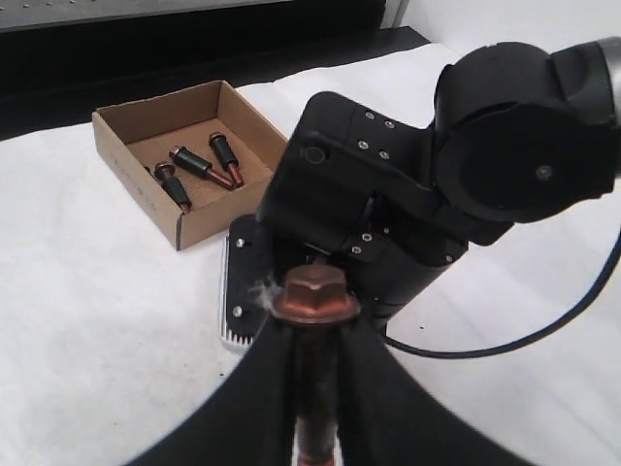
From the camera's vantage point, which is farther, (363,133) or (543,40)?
(543,40)

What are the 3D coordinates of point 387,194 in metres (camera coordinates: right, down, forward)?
(0.034, -0.008, 0.216)

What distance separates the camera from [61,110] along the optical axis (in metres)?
0.55

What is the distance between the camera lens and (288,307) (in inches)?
4.16

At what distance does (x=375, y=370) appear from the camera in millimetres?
86

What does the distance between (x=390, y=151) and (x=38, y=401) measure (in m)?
0.29

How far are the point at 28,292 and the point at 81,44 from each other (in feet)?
1.08

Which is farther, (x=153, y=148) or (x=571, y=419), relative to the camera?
(x=153, y=148)

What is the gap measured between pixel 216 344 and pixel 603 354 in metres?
0.36

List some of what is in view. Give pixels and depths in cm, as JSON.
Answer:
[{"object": "cardboard box", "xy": [146, 118], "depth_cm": 50.9}, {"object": "copper bolt", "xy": [313, 295], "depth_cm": 10.3}]

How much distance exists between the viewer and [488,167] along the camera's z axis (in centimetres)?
19.6

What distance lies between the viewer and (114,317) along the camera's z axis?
1.237ft

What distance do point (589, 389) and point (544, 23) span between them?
0.51 m

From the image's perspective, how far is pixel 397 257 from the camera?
23.7cm

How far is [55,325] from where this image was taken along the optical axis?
36.3 cm

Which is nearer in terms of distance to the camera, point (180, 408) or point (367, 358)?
point (367, 358)

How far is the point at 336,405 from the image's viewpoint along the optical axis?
4.15 inches

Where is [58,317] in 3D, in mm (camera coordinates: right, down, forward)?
(-192, 80, 368)
